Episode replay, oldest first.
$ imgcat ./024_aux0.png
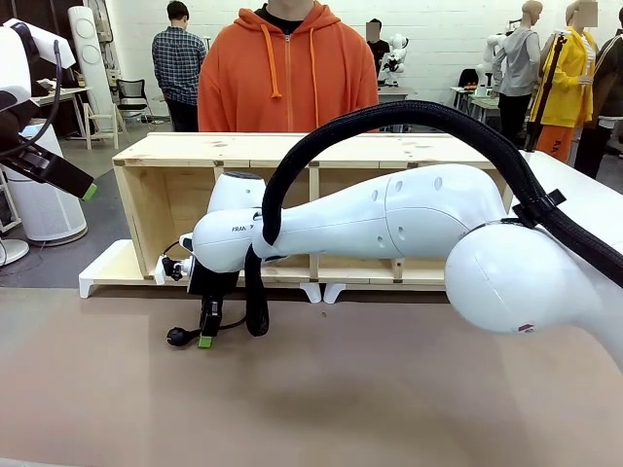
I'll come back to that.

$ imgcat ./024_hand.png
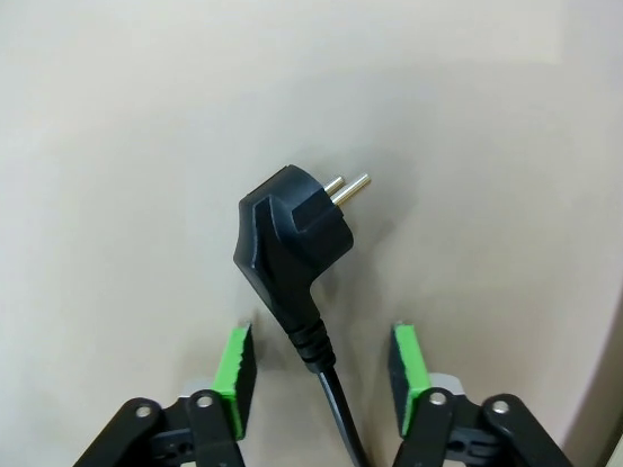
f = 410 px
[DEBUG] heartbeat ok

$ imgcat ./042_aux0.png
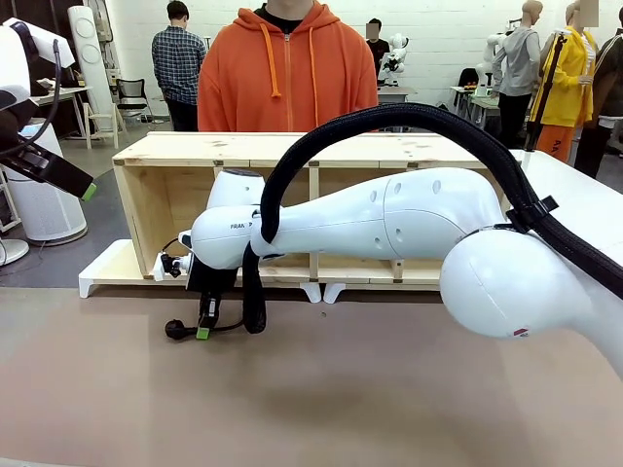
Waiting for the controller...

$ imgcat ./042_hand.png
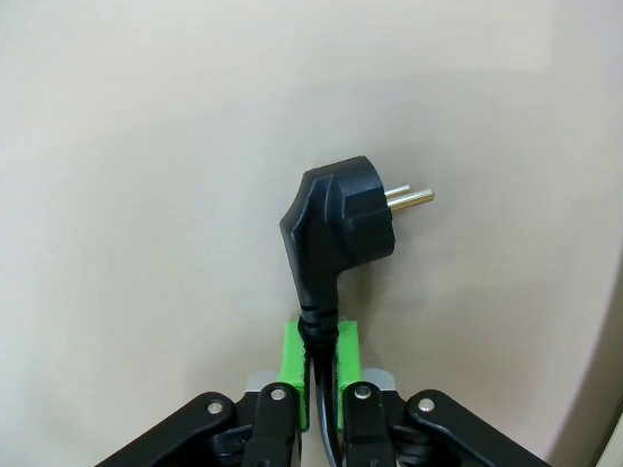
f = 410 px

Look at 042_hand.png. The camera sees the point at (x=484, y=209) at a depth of 15.5 centimetres.
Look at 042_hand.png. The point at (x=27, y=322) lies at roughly 17.3 centimetres from the camera.
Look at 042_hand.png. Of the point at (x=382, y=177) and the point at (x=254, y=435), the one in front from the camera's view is the point at (x=254, y=435).
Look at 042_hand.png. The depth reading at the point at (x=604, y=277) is 15.1 centimetres.
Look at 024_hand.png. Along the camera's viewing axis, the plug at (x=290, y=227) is 12.3 centimetres out.
